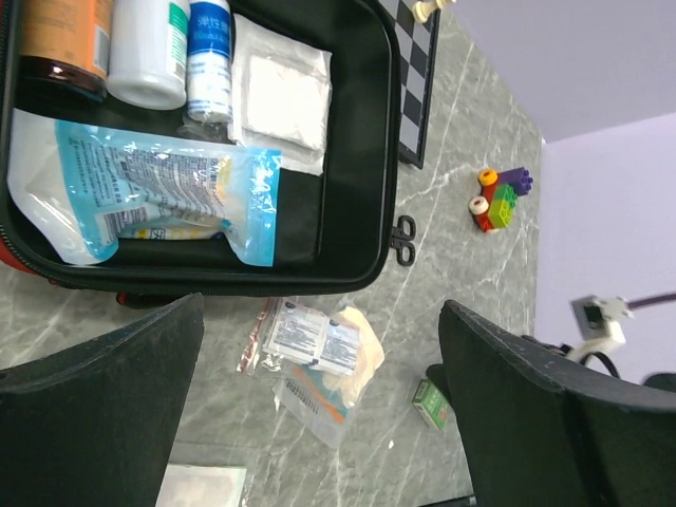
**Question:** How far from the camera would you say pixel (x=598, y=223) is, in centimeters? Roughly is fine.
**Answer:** It's 81 centimeters away.

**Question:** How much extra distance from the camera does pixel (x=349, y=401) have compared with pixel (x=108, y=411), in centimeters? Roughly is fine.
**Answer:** 33 centimeters more distance.

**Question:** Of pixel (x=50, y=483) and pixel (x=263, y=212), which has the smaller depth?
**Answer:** Pixel (x=50, y=483), I think.

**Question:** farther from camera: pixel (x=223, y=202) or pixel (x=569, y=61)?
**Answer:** The farther one is pixel (x=569, y=61).

